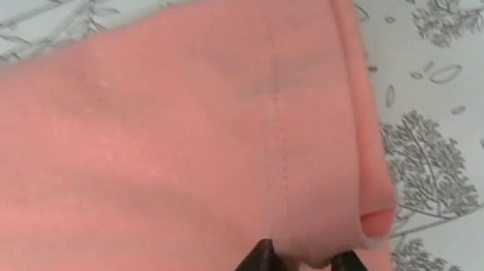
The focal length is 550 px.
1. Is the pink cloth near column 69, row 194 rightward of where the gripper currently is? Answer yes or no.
no
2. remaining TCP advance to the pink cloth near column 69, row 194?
0.038 m
